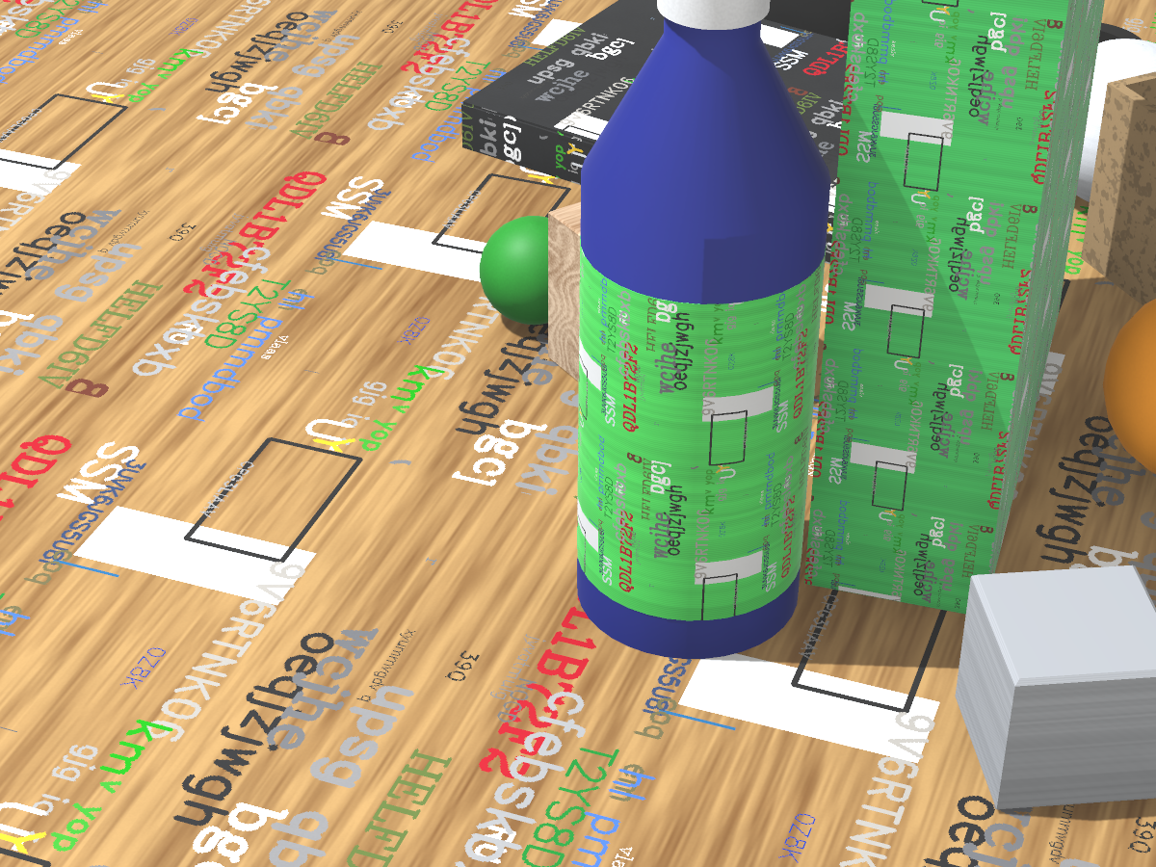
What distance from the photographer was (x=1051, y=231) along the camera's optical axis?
2.355 ft

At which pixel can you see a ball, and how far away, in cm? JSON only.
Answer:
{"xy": [517, 270], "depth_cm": 83.5}

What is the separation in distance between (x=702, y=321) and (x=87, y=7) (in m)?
0.549

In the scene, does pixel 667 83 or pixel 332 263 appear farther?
pixel 332 263

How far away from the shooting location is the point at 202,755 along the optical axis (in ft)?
2.190

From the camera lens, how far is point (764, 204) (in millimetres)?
623

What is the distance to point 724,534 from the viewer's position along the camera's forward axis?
67.9 centimetres

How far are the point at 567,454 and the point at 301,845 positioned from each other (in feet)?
0.658

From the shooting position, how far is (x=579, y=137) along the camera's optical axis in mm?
938

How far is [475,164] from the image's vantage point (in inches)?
37.92

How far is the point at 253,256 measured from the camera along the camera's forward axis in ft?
2.952

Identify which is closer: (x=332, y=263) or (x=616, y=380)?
(x=616, y=380)

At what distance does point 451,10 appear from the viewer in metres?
1.088

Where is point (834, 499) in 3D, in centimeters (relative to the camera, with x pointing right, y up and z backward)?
(7.9, -2.0, -71.3)

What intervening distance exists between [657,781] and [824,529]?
0.347 ft

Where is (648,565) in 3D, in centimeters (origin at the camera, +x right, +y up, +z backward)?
(2.1, -3.9, -68.8)

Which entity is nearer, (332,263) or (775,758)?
(775,758)

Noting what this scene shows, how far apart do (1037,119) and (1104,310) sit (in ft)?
0.856
